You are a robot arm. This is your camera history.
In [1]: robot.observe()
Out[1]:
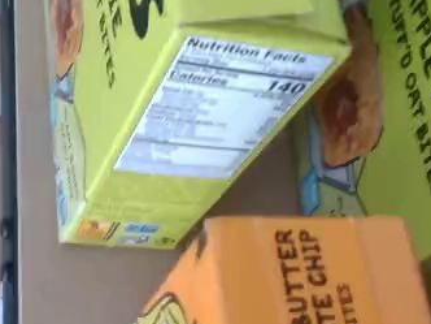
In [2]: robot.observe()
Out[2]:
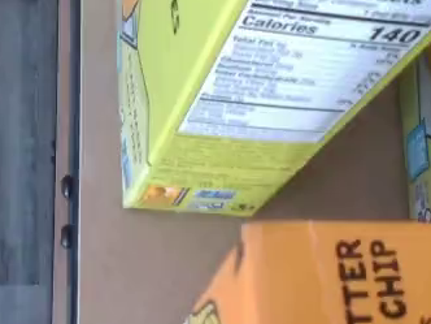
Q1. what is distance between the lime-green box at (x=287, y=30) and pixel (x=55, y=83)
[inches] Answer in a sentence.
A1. The vector from the lime-green box at (x=287, y=30) to pixel (x=55, y=83) has a length of 37.5 inches.

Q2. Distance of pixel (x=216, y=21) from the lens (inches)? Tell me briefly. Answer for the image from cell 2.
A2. The camera's distance to pixel (x=216, y=21) comes out to 6.7 inches.

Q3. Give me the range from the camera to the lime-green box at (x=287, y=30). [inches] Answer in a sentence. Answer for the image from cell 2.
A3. The lime-green box at (x=287, y=30) lies at roughly 6.7 inches from the camera.

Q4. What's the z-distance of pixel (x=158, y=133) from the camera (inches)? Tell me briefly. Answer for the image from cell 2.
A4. Pixel (x=158, y=133) is at a depth of 8.8 inches.

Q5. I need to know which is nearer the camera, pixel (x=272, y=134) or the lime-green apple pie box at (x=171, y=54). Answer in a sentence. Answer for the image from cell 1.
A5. Of pixel (x=272, y=134) and the lime-green apple pie box at (x=171, y=54), the camera is closer to the lime-green apple pie box at (x=171, y=54).

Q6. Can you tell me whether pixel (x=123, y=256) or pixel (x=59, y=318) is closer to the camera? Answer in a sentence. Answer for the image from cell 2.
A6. Between pixel (x=123, y=256) and pixel (x=59, y=318), the one closer to the camera is pixel (x=123, y=256).

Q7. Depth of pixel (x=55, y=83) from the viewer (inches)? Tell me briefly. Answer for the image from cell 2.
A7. Pixel (x=55, y=83) is at a depth of 42.8 inches.

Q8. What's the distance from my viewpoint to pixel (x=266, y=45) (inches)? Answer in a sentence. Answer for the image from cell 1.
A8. Judging by eye, pixel (x=266, y=45) is 7.9 inches from the camera.

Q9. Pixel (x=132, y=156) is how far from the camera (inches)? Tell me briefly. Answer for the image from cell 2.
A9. The camera depth at pixel (x=132, y=156) is 10.4 inches.

